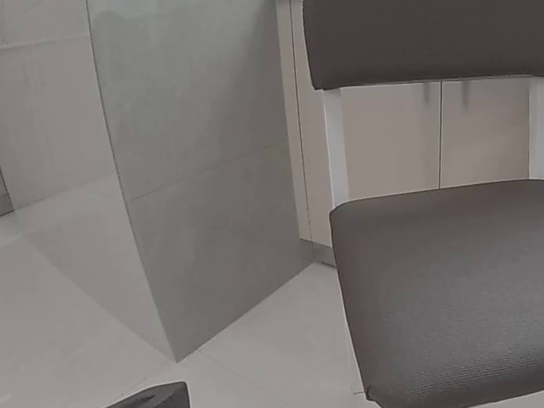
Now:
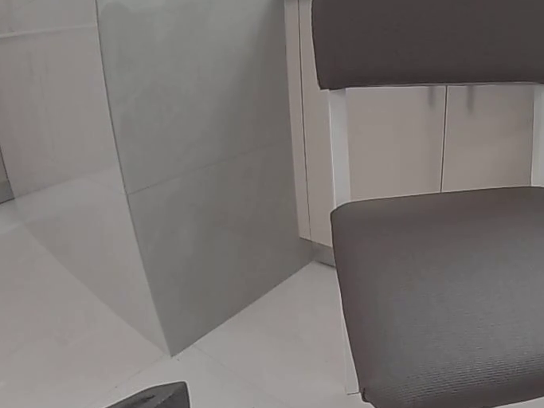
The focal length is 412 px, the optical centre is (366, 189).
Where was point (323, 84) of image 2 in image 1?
[317, 85]
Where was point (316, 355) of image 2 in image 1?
[321, 355]
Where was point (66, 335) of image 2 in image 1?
[71, 345]
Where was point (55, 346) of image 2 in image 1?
[60, 356]
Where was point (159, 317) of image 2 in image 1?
[163, 323]
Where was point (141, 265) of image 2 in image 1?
[143, 272]
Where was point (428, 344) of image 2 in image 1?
[431, 340]
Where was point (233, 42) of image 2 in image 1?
[227, 46]
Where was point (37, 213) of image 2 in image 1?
[37, 224]
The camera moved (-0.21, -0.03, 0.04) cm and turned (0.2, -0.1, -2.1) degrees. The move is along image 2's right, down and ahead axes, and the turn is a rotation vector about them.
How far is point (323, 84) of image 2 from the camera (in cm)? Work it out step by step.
Same point in image 1: (317, 85)
Lens distortion: small
Without the rotation = (317, 85) rotated by (-0.2, 0.1, 2.1) degrees = (322, 85)
Disparity in x = 322 - 323 = -1 px, too small to triangulate
Depth by eye: about 56.1 cm
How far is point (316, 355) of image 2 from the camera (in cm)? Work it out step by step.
Same point in image 1: (321, 355)
Lens distortion: too large to triangulate
Depth by eye: about 88.7 cm
